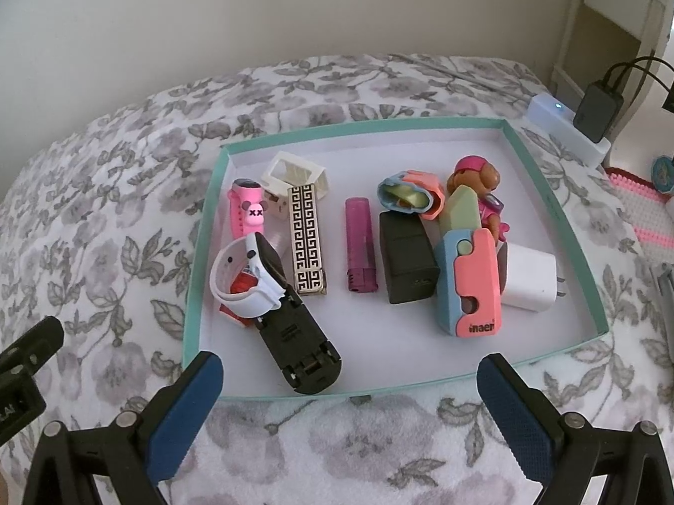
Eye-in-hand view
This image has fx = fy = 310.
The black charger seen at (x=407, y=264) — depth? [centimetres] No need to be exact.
18 cm

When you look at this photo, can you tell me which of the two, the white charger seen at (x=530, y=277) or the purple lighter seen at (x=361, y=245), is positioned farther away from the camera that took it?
the purple lighter

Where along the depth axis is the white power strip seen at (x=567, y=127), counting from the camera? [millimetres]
268 mm

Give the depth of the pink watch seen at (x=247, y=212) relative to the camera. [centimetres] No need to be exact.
20 cm

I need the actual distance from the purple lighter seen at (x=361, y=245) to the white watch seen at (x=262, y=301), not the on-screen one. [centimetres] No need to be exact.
8 cm

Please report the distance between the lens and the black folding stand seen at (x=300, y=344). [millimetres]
177 mm

